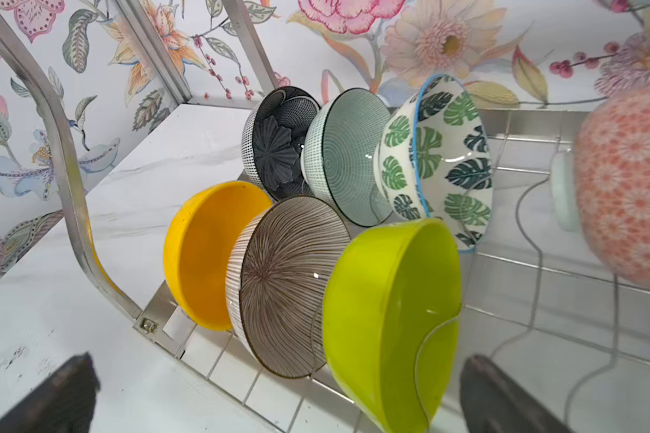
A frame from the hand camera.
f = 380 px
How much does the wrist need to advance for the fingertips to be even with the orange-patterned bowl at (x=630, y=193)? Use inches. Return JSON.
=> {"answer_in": 3.7}
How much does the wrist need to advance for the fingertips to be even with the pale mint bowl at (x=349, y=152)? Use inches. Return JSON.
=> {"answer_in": 10.7}
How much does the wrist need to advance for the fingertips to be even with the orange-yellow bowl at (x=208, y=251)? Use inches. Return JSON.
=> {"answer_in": 6.8}
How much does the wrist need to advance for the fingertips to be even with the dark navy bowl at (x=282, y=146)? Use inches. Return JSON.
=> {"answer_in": 12.5}
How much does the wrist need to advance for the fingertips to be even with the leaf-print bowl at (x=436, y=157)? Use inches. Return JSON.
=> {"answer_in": 9.2}
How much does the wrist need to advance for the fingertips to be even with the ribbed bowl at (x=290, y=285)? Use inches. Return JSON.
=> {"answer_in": 6.1}
